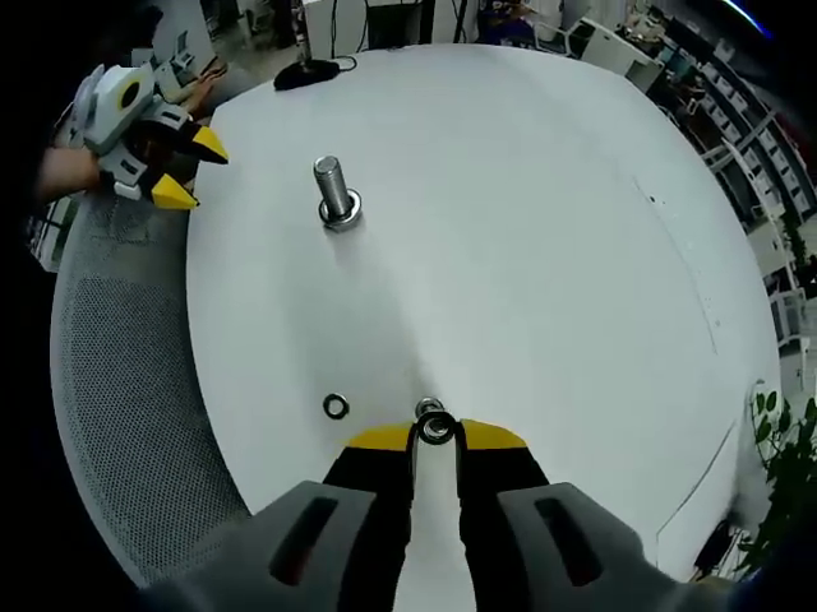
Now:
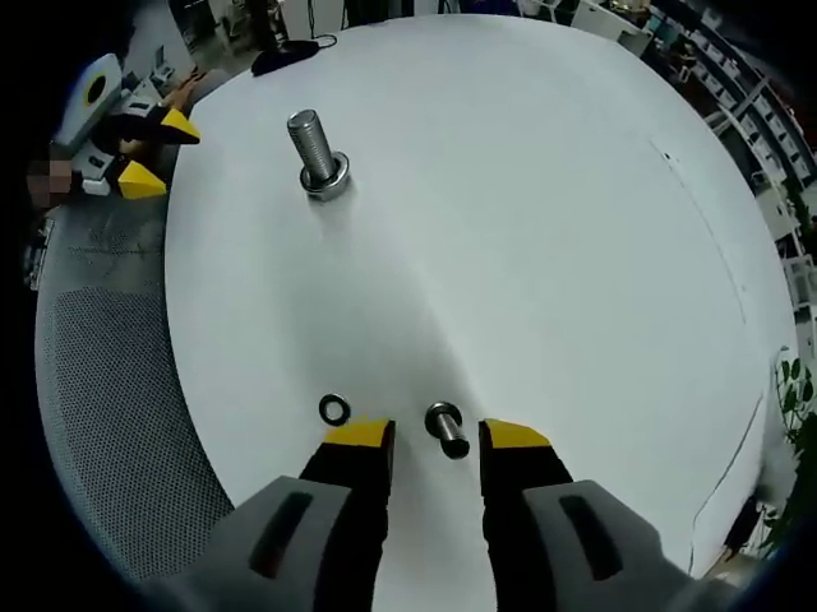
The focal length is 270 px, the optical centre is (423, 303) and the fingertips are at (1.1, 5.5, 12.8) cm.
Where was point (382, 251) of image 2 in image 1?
[384, 281]
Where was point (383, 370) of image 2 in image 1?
[378, 376]
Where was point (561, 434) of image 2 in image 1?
[540, 440]
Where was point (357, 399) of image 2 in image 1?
[355, 398]
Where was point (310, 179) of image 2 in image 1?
[328, 213]
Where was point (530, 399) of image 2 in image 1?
[505, 408]
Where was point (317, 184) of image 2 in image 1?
[333, 218]
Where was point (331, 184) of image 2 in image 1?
[345, 219]
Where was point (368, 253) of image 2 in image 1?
[372, 281]
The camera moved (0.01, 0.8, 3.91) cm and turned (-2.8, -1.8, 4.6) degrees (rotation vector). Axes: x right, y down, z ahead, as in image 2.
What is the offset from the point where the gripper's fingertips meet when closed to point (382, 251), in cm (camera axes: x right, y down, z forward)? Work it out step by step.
Same point in image 1: (384, 281)
Lens distortion: small
Corrected for the turn = (384, 281) rotated by (2.8, 1.8, -4.6) degrees = (390, 271)
Parallax in y = 271 − 251 = 20 px
Pixels from centre = 271 − 303 = -32 px
Depth = (focal length × move down − pixels from centre × move ahead) / parallax = (270 × 0.8 − (-32) × 3.91) / 20 = (216 − (-125.12)) / 20 = 341.12 / 20 = 17.1 cm
Right of the camera = (x − centre x) × depth / focal length = (382 − 423) × 17.1 / 270 = -2.6 cm
Down from the camera = (y − centre y) × depth / focal length = (251 − 303) × 17.1 / 270 = -3.3 cm
From the fingertips = (right, down, depth) − fingertips = (-2.6, -3.3, 17.1) − (1.1, 5.5, 12.8) = (-3.7, -8.8, 4.3) cm
Is that point where the fingertips would close? no
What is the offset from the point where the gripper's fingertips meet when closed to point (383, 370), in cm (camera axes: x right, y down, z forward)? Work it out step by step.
Same point in image 1: (378, 376)
Lens distortion: too large to triangulate
Estimated depth ≈ 14.9 cm
Right of the camera = (x − centre x) × depth / focal length = (383 − 423) × 14.9 / 270 = -2.2 cm
Down from the camera = (y − centre y) × depth / focal length = (370 − 303) × 14.9 / 270 = 3.7 cm
From the fingertips = (right, down, depth) − fingertips = (-2.2, 3.7, 14.9) − (1.1, 5.5, 12.8) = (-3.3, -1.8, 2.1) cm
Is that point where the fingertips would close? no
